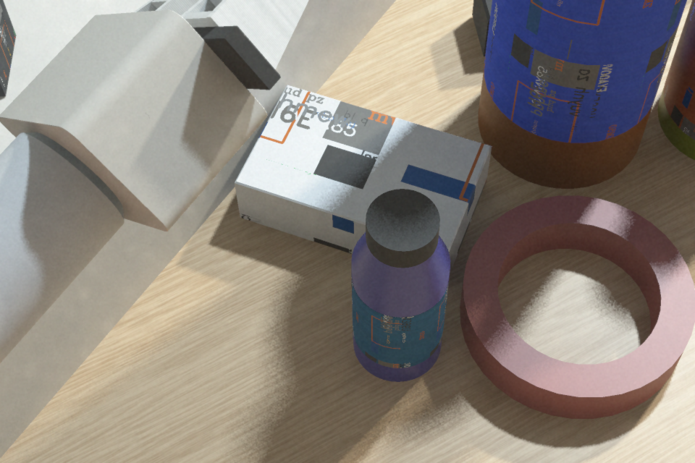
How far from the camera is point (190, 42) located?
13.27 inches

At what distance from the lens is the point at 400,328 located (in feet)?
1.68

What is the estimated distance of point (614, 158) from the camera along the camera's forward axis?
60.1 centimetres

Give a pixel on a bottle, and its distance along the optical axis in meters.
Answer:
(399,286), 0.488 meters

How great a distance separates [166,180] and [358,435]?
0.24 metres

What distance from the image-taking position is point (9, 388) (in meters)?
0.52

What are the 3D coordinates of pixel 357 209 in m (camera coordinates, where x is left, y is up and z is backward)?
(-0.005, 0.011, -0.570)

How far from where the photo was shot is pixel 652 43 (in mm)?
528

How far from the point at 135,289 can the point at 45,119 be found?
0.24 m

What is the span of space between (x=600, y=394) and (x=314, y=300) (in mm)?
145

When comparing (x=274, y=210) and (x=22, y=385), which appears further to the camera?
(x=274, y=210)

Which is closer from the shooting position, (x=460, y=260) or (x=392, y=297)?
(x=392, y=297)

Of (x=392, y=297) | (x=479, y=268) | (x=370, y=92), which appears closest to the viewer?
(x=392, y=297)

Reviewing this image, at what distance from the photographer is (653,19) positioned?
1.681 feet

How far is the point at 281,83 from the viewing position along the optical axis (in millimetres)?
606

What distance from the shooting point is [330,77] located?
65.6 centimetres

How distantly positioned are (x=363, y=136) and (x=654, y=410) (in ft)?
0.63

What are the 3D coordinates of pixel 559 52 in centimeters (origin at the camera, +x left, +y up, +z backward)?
(-9.5, 8.0, -52.9)
